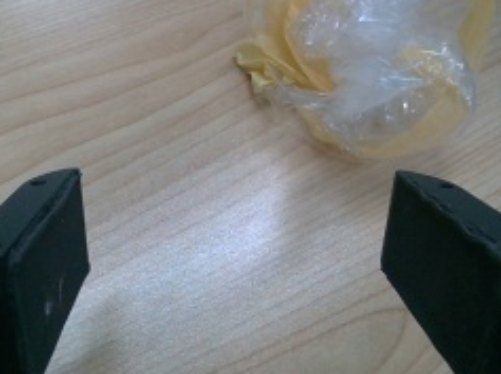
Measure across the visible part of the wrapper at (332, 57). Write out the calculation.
True size: about 8.3 cm
Edge pixels: (235, 57), (480, 57)
Size in the image = 480 - 235 = 245 px
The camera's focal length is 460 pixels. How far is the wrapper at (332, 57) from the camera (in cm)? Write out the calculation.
Depth = focal length * true size / size in the image = 460 * 8.3 / 245 = 15.6 cm
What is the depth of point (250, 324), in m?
0.130
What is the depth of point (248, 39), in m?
0.179
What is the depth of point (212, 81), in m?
0.173
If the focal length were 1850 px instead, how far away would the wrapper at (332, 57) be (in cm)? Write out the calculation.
Depth = focal length * true size / size in the image = 1850 * 8.3 / 245 = 62.7 cm
